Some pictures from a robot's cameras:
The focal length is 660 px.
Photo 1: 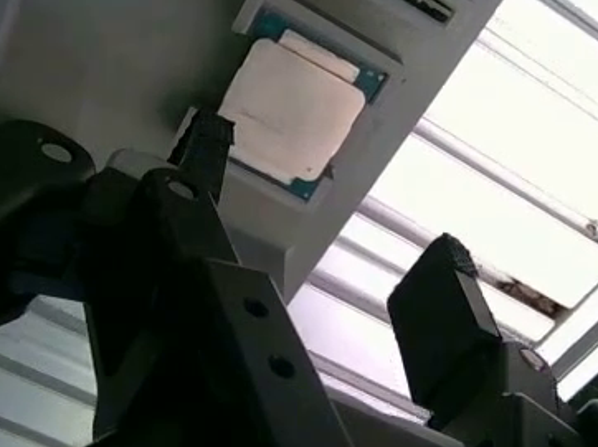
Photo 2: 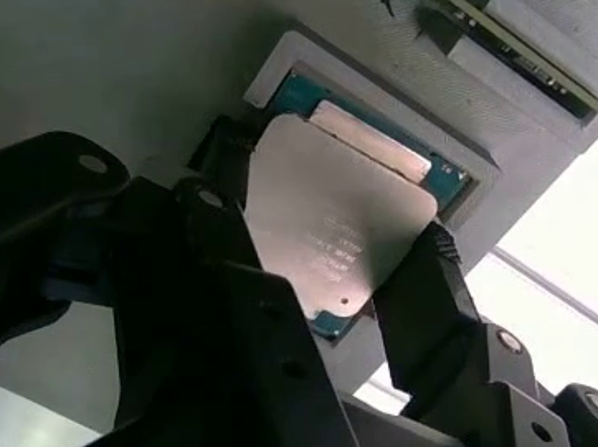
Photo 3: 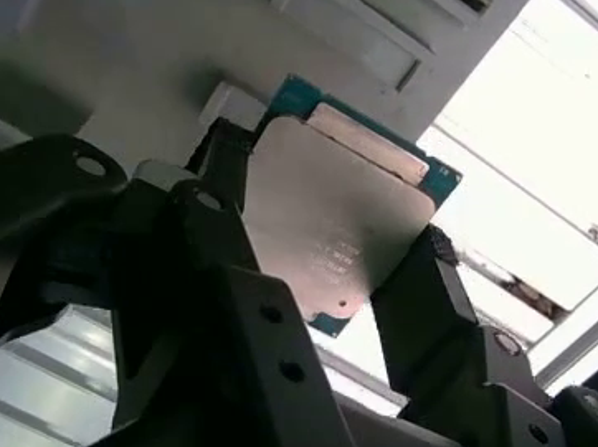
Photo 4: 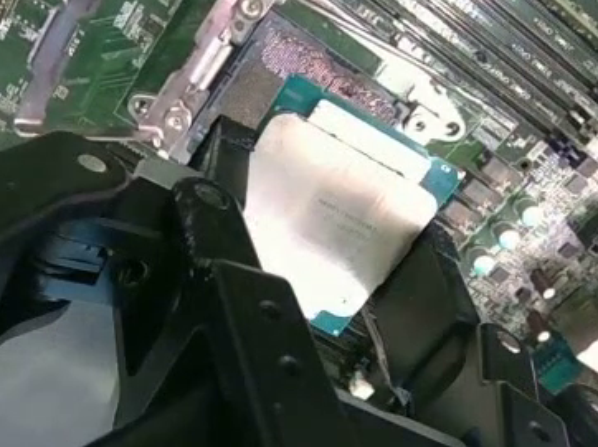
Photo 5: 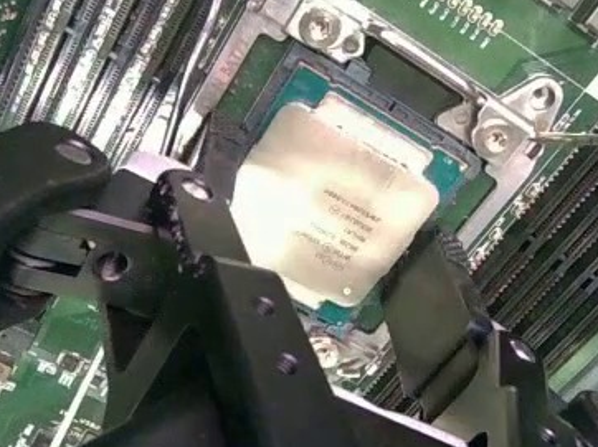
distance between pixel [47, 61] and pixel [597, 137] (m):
0.123
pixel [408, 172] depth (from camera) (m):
0.149
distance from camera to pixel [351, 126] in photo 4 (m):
0.141
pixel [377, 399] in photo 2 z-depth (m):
0.199
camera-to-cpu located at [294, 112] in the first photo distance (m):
0.222
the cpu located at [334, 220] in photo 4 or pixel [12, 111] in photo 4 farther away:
pixel [12, 111] in photo 4
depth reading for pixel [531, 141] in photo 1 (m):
0.250
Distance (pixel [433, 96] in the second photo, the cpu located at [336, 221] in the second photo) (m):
0.035
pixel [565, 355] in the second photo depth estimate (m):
0.192
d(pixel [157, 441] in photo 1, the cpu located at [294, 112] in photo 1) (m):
0.162
